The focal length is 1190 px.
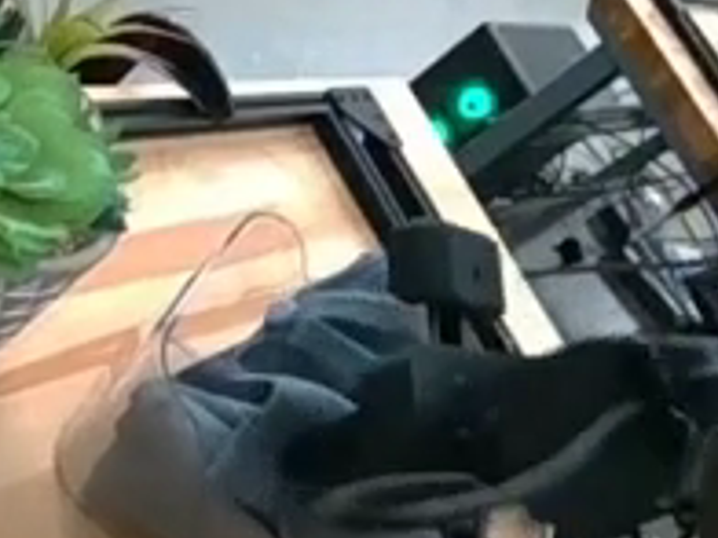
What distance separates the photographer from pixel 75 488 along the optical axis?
0.60 m

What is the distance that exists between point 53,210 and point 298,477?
17.2cm

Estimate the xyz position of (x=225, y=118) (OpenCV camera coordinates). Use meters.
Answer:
(-0.097, -0.108, 0.852)

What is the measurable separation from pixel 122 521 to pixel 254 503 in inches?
3.52

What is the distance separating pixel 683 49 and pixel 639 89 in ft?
0.35

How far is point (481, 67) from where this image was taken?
2.44 m

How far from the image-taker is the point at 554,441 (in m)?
0.40

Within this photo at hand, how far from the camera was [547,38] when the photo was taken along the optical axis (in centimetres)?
257.1

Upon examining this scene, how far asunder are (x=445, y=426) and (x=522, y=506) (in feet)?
0.16

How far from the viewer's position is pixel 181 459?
0.57m

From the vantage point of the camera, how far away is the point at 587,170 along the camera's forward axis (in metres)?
2.54

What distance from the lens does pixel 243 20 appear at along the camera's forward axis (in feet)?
8.88

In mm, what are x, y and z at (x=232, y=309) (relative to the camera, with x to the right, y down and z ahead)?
(-84, 27, 776)

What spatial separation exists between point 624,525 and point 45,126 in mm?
272

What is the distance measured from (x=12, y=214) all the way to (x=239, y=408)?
161mm

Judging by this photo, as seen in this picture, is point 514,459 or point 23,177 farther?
point 23,177

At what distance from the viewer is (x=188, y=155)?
0.83m

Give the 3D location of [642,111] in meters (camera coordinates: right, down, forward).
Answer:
(0.517, -0.288, 2.228)

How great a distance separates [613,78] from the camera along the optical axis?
214.8 centimetres
